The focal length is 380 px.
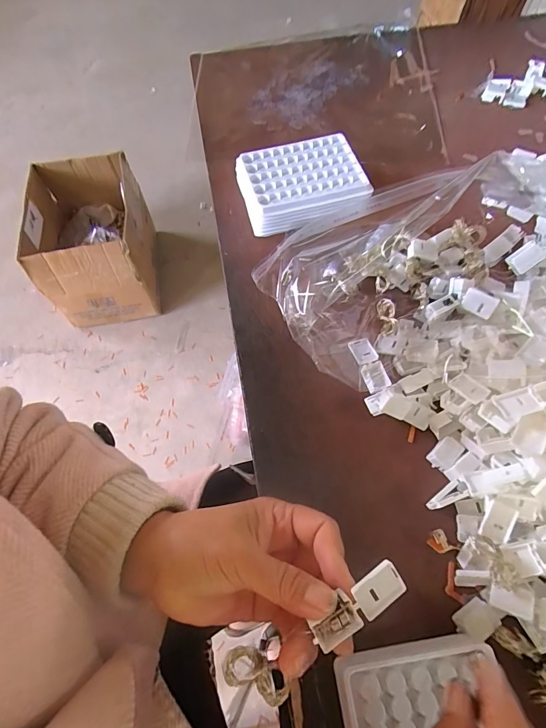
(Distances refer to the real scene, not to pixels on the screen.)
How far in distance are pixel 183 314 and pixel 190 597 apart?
1067 millimetres

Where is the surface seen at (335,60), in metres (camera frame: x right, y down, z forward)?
(0.093, -0.450, 0.563)

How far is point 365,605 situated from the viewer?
0.672 ft

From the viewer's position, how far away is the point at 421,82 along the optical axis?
532mm

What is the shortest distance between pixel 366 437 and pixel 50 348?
1162 mm

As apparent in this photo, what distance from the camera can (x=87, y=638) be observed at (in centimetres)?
22.6

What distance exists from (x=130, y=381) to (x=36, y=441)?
2.854 ft

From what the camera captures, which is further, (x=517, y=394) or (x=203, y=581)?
(x=517, y=394)

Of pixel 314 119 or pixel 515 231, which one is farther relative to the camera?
pixel 314 119

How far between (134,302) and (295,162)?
0.822 m

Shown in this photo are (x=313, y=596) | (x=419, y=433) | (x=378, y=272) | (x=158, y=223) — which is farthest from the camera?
(x=158, y=223)

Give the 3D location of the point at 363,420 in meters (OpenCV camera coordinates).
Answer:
(0.078, 0.048, 0.328)

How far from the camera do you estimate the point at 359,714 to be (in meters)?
0.228

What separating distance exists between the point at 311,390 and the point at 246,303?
0.114 m

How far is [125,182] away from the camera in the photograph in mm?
1143

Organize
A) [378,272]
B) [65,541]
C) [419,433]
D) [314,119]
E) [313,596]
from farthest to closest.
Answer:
[314,119] → [378,272] → [419,433] → [65,541] → [313,596]

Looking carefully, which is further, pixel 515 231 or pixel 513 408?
pixel 515 231

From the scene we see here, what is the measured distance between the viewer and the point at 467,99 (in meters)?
0.522

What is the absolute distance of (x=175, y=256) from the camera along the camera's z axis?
1.397 m

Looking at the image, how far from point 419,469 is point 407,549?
62 mm

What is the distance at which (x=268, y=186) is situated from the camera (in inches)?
16.28

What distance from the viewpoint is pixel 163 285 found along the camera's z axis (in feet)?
4.625

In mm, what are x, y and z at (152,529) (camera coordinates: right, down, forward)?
(-77, 105, 242)
